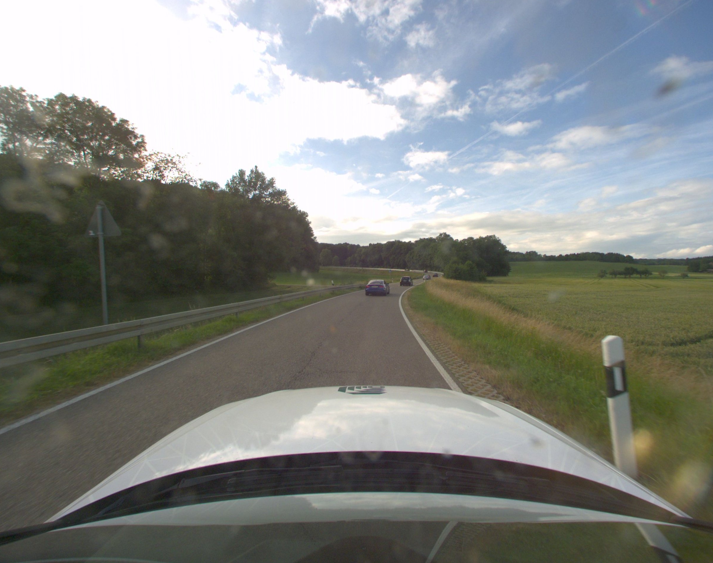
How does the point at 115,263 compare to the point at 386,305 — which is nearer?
the point at 386,305

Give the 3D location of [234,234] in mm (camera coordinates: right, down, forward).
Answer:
(-17985, -6913, 42257)

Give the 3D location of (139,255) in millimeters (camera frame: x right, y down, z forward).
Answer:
(-25420, -2956, 33723)

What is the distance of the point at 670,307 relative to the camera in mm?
27389

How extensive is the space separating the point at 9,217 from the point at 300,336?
39.9 metres

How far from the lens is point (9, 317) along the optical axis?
1037 inches

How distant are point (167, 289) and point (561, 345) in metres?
41.6

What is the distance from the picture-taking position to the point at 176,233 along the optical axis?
35.3 m

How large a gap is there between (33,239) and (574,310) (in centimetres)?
5252

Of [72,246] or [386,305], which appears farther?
[72,246]

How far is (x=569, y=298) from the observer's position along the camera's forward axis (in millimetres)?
36501

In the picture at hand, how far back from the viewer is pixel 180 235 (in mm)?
36724

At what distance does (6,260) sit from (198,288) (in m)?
18.1

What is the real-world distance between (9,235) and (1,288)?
4.91m

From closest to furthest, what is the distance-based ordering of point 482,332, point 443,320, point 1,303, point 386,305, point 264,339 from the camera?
point 264,339
point 482,332
point 443,320
point 386,305
point 1,303

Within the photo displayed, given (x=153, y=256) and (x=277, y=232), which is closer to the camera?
(x=153, y=256)

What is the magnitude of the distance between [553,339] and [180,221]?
136 ft

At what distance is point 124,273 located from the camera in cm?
3344

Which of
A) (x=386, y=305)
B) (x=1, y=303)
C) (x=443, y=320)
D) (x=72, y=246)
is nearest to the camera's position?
(x=443, y=320)

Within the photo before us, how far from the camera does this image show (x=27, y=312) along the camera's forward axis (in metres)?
27.6

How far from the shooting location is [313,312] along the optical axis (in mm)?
12407

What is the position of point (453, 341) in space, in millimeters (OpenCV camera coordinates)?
(2254, 1385, 6657)

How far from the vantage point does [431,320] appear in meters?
10.1
